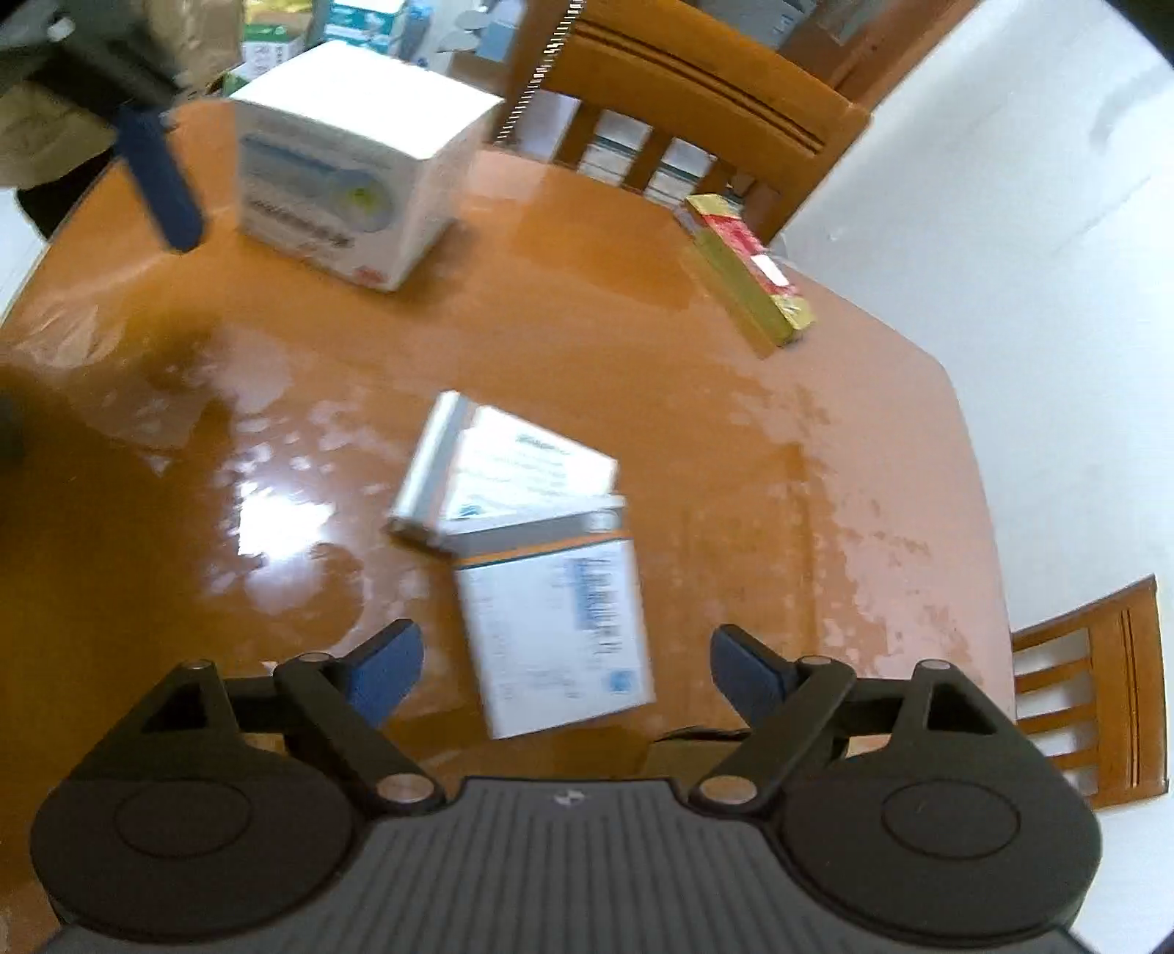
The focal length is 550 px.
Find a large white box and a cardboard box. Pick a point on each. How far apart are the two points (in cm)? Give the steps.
Large white box: at (356, 147), depth ≈ 17.8 cm
Cardboard box: at (548, 581), depth ≈ 18.9 cm
Gap across the image ≈ 19.0 cm
Depth gap = 18.9 - 17.8 = 1.1 cm
Total distance = sqrt(gap across the image^2 + depth gap^2) = sqrt(19.0^2 + 1.1^2) = 19.0 cm
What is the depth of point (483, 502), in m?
0.212
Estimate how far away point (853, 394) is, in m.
0.383
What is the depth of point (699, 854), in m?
0.046
